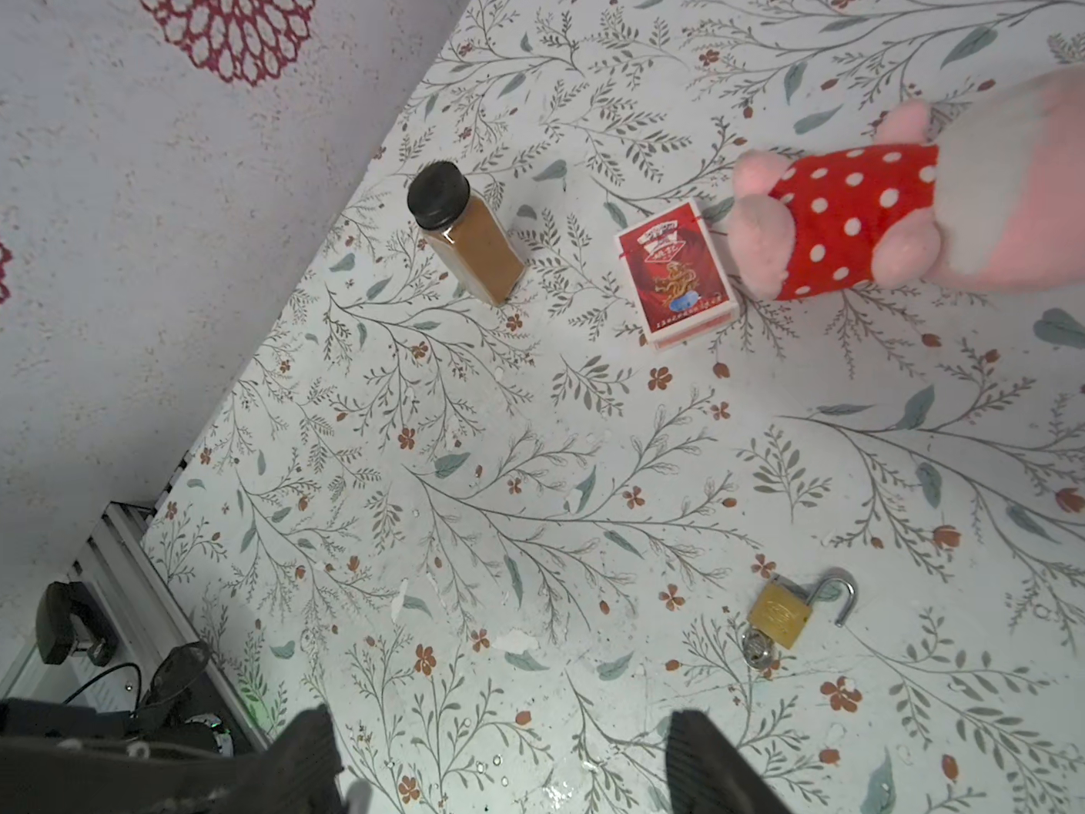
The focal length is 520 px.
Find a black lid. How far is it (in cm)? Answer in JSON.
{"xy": [438, 195], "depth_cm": 34.6}
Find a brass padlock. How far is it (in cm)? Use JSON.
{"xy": [781, 606], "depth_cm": 28.2}
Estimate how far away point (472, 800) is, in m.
0.332
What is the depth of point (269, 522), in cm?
47.4
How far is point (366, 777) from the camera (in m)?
0.366
